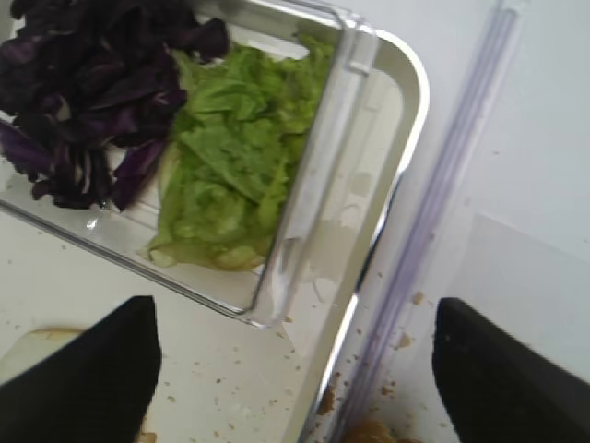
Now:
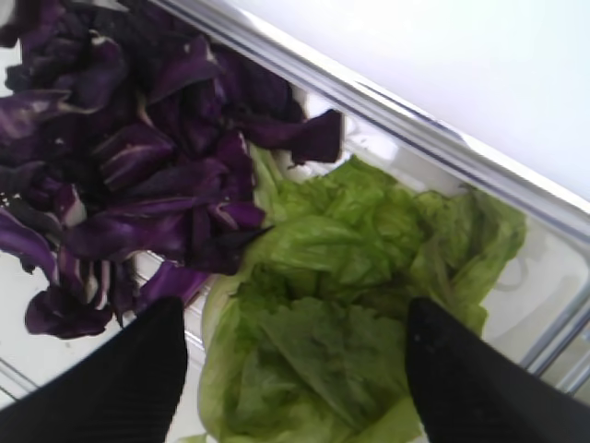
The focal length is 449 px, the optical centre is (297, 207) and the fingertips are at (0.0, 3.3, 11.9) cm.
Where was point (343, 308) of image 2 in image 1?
[237, 125]
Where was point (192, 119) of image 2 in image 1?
[134, 42]
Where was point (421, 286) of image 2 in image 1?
[284, 104]
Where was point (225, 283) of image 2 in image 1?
[169, 151]
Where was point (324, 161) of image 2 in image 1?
[220, 54]
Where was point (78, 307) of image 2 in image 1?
[69, 191]
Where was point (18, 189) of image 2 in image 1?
[25, 104]
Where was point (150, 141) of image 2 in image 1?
[109, 62]
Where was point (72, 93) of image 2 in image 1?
[56, 26]
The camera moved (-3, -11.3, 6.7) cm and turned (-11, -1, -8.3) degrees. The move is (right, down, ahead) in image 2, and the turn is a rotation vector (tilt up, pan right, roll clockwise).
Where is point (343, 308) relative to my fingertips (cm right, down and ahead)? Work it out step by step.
Match in image 1: (237, 125)
Lens distortion: small
Corrected for the turn = (237, 125) rotated by (11, 1, 8.3) degrees = (261, 24)
Shift in y = 24 - 308 = -284 px
Pixels from centre = 24 - 207 = -183 px
Depth = (focal length * move down - pixels from centre * move ahead) / shift = (449 * (-11.3) - (-183) * 6.7) / (-284) = (-5073.7 - (-1226.1)) / (-284) = -3847.6 / (-284) = 13.5 cm
Right of the camera = (x - centre x) * depth / focal length = (343 - 297) * 13.5 / 449 = 1.4 cm
Down from the camera = (y - centre y) * depth / focal length = (308 - 207) * 13.5 / 449 = 3.0 cm
Offset = (right, down, depth) - fingertips = (1.4, 3.0, 13.5) - (0.0, 3.3, 11.9) = (1.4, -0.3, 1.6) cm
Between the fingers? no
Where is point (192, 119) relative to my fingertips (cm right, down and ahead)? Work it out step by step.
Match in image 1: (134, 42)
Lens distortion: small
Corrected for the turn = (134, 42) rotated by (11, 1, 8.3) degrees = (161, -88)
Shift in y = -88 - 119 = -207 px
Pixels from centre = -88 - 207 = -295 px
Depth = (focal length * move down - pixels from centre * move ahead) / shift = (449 * (-11.3) - (-295) * 6.7) / (-207) = (-5073.7 - (-1976.5)) / (-207) = -3097.2 / (-207) = 15.0 cm
Right of the camera = (x - centre x) * depth / focal length = (192 - 297) * 15.0 / 449 = -3.5 cm
Down from the camera = (y - centre y) * depth / focal length = (119 - 207) * 15.0 / 449 = -2.9 cm
Offset = (right, down, depth) - fingertips = (-3.5, -2.9, 15.0) - (0.0, 3.3, 11.9) = (-3.5, -6.2, 3.1) cm
Between the fingers? no
